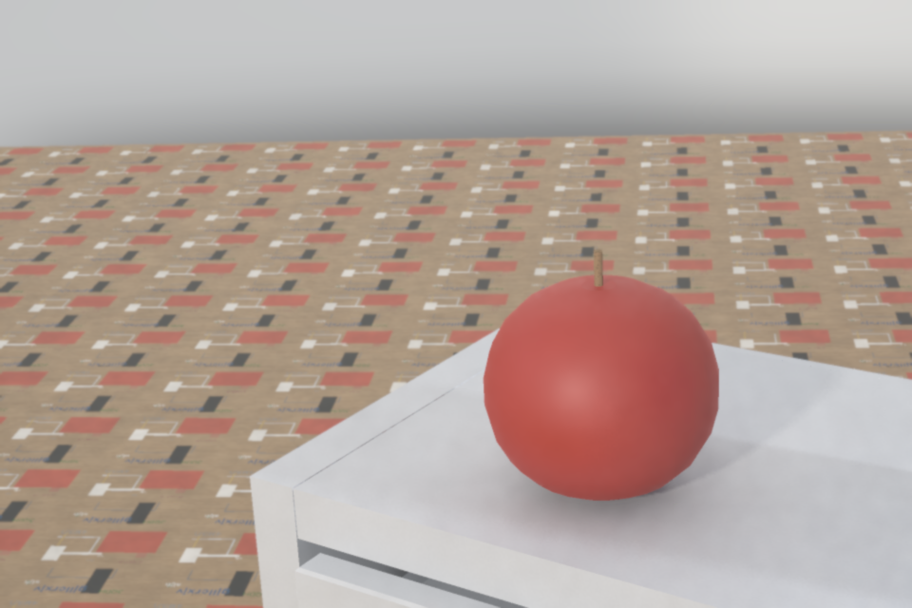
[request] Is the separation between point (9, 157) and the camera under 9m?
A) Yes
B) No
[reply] A)
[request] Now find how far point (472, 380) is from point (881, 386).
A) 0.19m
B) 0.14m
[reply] B)
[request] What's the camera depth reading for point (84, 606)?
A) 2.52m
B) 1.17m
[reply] A)
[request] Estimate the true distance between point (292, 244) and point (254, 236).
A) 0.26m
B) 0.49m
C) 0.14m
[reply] C)
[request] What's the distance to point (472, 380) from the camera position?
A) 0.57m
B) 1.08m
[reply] A)
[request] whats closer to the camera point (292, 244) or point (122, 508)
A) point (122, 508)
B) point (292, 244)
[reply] A)
